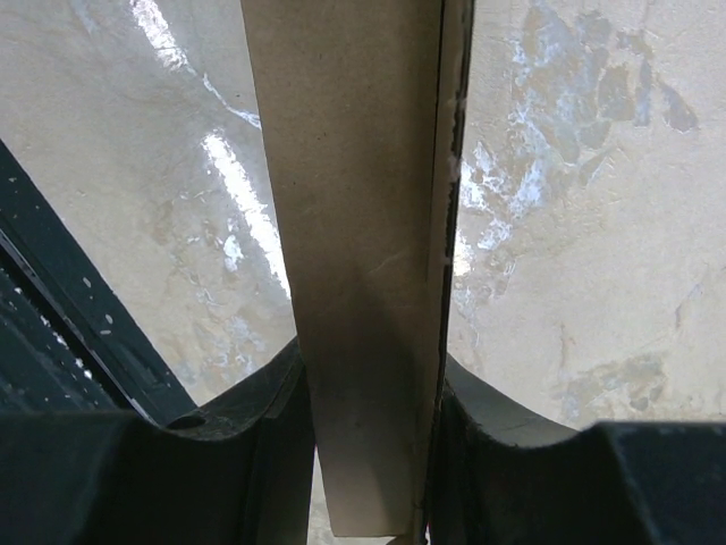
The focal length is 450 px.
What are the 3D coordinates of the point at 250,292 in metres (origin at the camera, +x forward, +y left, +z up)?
(0.260, 0.071, -0.008)

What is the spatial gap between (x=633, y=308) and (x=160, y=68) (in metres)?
0.306

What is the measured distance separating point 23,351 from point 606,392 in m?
0.375

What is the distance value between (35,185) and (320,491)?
0.862 ft

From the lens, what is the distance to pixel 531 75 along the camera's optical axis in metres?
0.228

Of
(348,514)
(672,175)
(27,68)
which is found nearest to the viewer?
(348,514)

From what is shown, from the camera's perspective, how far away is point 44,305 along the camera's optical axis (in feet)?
0.820

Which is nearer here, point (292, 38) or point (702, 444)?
point (702, 444)

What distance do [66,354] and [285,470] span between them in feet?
0.775

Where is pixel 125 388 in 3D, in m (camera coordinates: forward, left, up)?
(0.276, 0.154, -0.068)

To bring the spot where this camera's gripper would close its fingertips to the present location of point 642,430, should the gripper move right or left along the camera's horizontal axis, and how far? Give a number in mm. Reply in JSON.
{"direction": "right", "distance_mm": 22}

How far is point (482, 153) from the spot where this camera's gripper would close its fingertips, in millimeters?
140

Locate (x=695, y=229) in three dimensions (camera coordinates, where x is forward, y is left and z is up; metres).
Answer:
(0.270, -0.198, 0.030)

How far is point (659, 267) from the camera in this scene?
27.8 cm

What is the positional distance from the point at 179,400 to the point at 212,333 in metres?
0.055

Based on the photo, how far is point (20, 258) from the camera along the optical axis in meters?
0.239

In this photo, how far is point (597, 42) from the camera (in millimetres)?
224

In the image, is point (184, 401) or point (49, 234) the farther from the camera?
point (184, 401)

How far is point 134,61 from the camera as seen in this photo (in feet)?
0.686

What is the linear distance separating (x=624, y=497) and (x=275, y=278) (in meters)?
0.236

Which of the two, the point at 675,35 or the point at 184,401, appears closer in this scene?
the point at 675,35

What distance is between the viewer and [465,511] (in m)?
0.075

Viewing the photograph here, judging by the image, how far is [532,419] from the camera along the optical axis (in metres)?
0.074

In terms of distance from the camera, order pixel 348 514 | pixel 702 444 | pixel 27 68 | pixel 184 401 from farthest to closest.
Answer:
pixel 184 401
pixel 27 68
pixel 348 514
pixel 702 444

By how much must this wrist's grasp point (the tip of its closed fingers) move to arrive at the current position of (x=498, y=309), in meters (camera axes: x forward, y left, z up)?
(0.130, -0.080, -0.001)

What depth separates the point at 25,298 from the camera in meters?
0.247

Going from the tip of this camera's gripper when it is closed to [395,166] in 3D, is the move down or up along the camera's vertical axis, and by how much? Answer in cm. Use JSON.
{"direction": "up", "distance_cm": 3.8}
